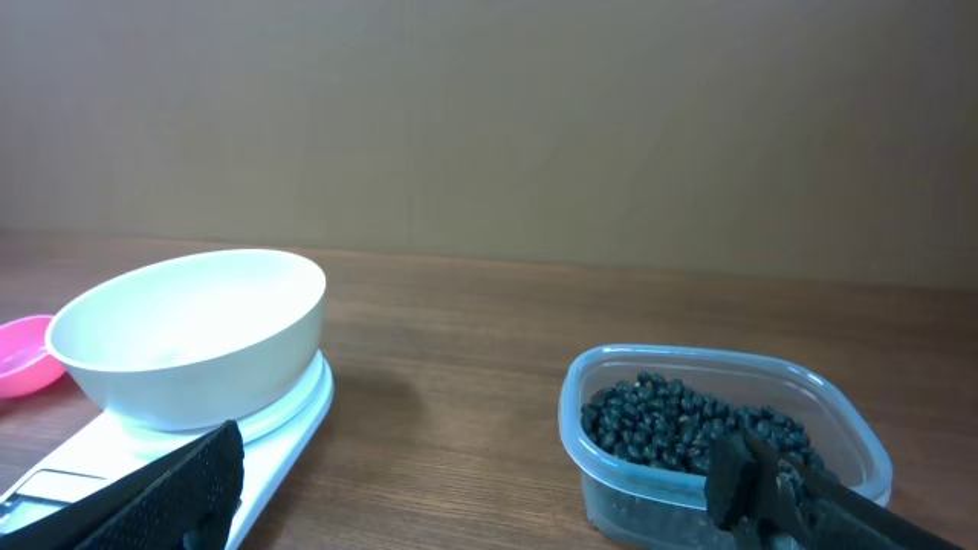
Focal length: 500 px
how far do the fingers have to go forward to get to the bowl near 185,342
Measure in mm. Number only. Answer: 257
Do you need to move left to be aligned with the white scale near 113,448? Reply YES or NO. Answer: YES
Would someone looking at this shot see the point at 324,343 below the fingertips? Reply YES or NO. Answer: NO
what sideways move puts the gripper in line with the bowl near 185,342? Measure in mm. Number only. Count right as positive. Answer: -238
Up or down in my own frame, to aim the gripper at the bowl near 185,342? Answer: down
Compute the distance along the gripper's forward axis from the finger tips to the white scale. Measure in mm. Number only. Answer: 168
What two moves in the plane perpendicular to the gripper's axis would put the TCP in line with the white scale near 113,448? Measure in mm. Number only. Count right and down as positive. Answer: -241, 163
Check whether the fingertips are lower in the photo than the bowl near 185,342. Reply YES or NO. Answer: YES
